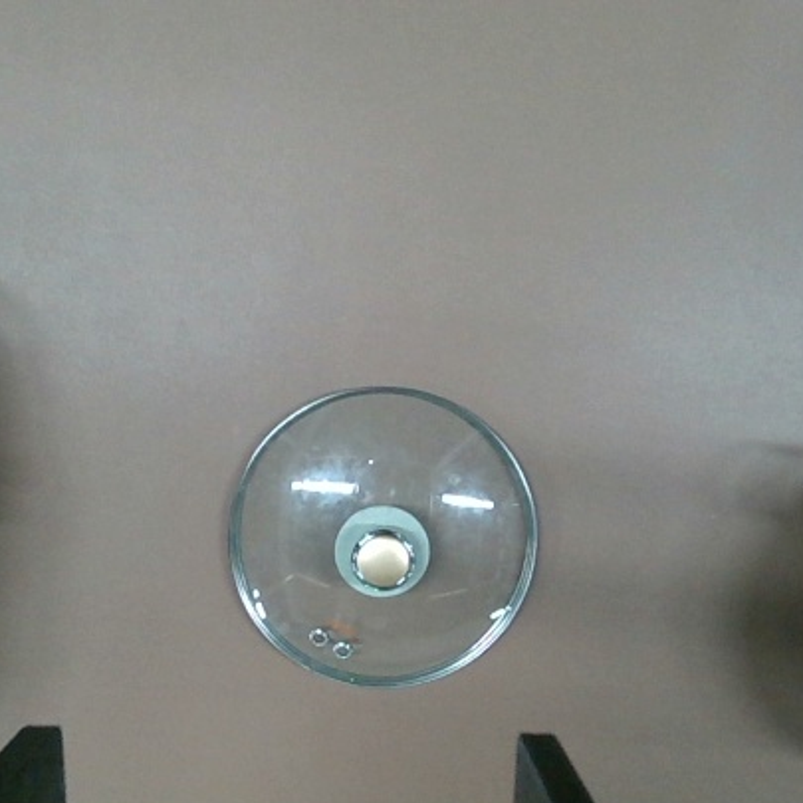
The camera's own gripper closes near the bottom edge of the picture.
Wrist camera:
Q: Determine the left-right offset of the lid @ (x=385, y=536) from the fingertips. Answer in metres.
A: 0.042m to the right
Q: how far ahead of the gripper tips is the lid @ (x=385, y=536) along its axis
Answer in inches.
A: about 14.9in
